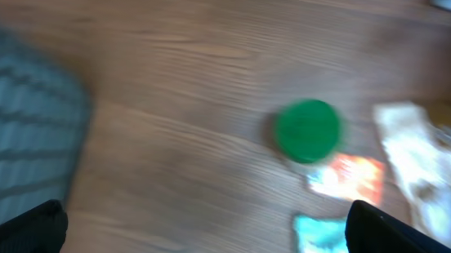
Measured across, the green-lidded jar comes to 0.064 m.
